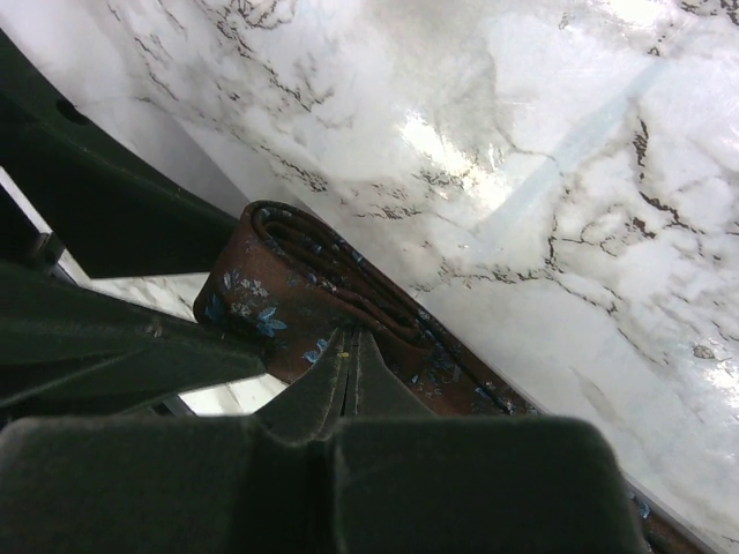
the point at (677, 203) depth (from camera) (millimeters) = 110
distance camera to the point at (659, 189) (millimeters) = 110
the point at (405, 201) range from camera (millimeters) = 146
